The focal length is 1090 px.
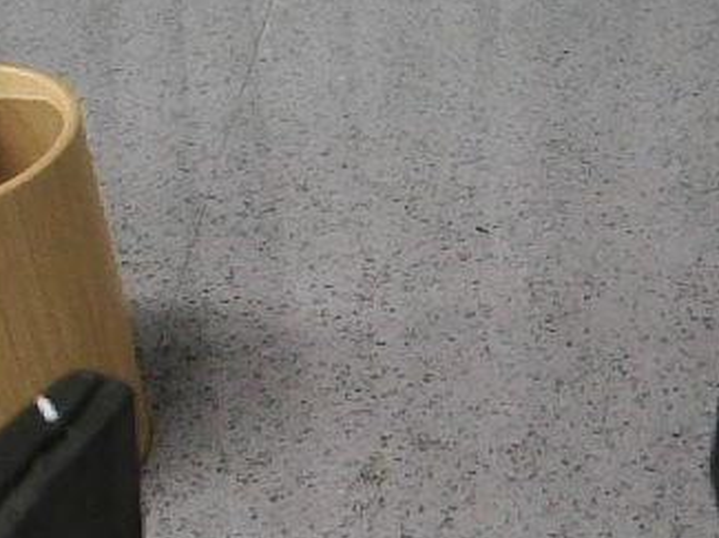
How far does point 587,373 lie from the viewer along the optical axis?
39.8 centimetres

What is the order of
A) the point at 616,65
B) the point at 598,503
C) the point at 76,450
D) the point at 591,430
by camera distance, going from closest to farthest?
the point at 76,450, the point at 598,503, the point at 591,430, the point at 616,65

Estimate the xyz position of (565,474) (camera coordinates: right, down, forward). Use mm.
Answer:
(67, 67, 365)

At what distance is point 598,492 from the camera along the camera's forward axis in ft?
1.176

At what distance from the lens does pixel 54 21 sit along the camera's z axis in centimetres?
63.7

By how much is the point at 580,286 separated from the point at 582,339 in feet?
0.098

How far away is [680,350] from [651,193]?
9.7 centimetres

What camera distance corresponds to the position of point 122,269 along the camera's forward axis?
460mm

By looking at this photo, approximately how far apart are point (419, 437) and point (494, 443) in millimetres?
26

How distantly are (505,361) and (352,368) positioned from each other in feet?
0.184

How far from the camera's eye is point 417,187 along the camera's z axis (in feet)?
1.609

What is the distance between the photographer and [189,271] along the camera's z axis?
0.456 m

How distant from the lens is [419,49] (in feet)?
1.923

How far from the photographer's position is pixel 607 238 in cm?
45.5

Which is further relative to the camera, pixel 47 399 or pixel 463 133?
pixel 463 133

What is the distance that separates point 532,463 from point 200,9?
1.241ft

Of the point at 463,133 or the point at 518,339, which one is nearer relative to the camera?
the point at 518,339

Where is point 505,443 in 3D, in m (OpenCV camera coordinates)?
(0.049, 0.058, 0.376)

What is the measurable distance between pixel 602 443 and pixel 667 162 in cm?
17.1

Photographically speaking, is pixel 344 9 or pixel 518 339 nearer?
pixel 518 339

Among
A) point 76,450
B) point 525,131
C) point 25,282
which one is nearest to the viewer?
point 76,450

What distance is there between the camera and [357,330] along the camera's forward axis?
42.2 centimetres

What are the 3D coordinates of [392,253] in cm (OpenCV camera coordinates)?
(1.4, -0.6, 45.6)
